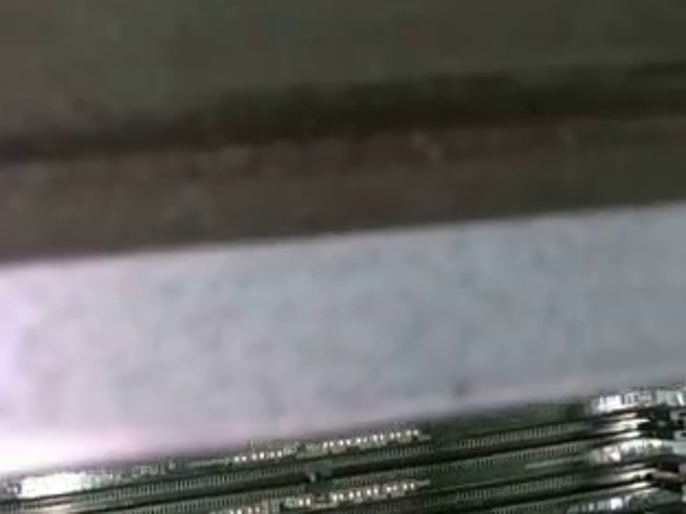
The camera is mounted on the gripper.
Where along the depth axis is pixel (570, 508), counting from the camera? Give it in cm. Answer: 17.4
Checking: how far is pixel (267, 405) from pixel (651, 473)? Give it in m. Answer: 0.165
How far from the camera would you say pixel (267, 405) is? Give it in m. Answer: 0.029
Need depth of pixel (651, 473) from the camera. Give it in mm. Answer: 175
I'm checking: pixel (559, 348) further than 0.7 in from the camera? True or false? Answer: True
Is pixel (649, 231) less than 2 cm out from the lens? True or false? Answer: False
